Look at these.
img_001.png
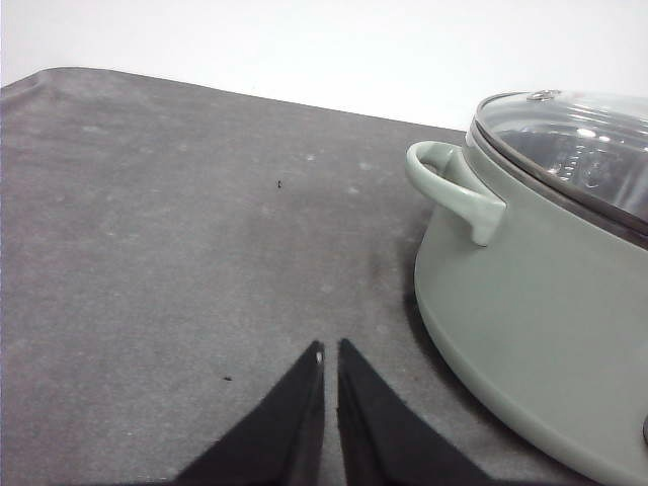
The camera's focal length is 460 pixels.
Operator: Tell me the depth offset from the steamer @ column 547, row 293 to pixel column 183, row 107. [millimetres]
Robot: 403
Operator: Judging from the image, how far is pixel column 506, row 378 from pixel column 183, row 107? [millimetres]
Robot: 534
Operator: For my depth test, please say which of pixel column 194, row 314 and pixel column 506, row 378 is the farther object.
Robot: pixel column 194, row 314
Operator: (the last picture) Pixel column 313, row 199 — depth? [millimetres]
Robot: 454
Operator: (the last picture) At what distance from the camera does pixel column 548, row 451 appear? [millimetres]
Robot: 229
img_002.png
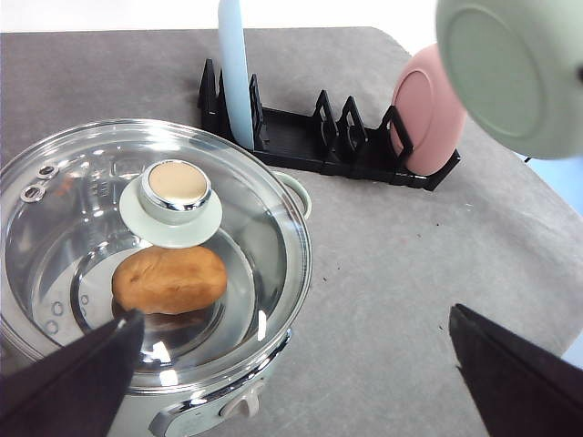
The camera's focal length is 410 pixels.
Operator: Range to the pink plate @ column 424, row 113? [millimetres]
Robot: 612
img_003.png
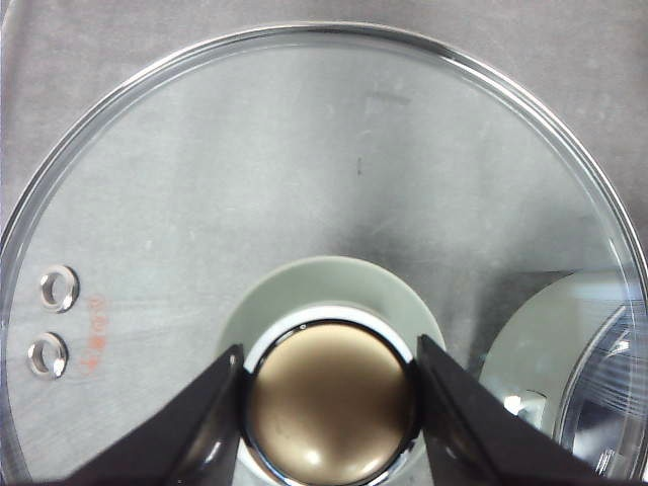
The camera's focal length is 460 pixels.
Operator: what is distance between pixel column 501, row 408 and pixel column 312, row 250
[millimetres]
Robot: 314
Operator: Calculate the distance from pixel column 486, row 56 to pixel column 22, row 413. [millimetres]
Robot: 503
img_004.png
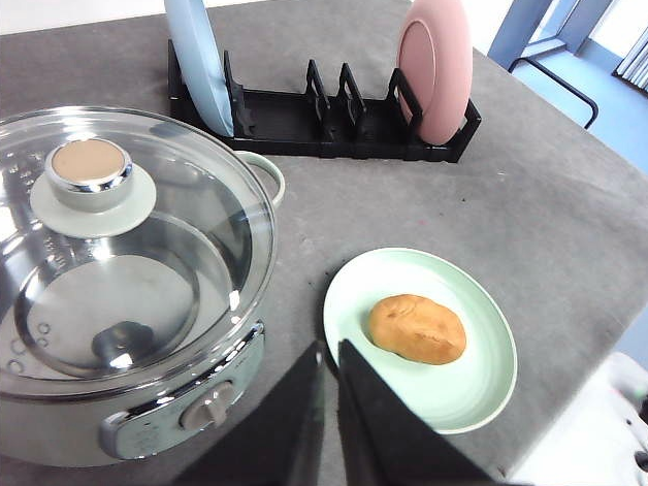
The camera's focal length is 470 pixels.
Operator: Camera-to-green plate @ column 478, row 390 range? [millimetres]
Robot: 456
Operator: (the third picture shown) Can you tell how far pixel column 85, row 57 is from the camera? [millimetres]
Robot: 413
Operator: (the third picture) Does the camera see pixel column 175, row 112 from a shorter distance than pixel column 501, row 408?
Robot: No
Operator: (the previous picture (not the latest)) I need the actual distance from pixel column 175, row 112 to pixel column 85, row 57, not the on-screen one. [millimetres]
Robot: 96
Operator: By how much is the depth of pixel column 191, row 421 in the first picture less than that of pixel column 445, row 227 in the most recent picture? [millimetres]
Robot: 372
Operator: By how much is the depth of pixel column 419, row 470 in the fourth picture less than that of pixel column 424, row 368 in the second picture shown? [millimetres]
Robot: 418
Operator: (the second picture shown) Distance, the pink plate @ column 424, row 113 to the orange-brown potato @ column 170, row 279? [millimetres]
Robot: 443
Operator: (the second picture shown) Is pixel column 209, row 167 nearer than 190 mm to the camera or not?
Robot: No
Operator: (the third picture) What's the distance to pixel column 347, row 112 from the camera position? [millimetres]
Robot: 417
